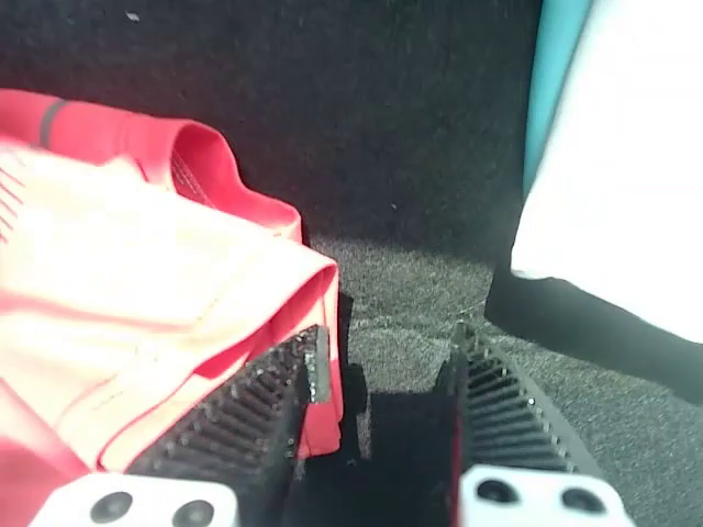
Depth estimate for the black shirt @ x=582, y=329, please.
20.0 centimeters

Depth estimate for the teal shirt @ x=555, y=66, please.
16.5 centimeters

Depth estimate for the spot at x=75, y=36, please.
18.2 centimeters

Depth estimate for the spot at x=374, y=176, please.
19.0 centimeters

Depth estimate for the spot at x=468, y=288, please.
19.7 centimeters

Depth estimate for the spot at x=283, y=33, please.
18.2 centimeters

